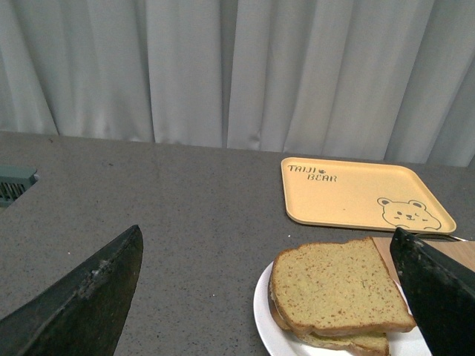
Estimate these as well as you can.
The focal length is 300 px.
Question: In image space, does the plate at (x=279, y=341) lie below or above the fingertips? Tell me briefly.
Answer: The plate at (x=279, y=341) appears below the fingertips in the frame.

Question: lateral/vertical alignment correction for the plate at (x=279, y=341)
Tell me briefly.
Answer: 3.6 cm right and 24.4 cm down in the gripper frame.

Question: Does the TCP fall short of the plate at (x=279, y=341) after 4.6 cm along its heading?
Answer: yes

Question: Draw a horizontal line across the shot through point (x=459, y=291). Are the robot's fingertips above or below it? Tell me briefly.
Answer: In the shot, the robot's fingertips are above point (x=459, y=291).

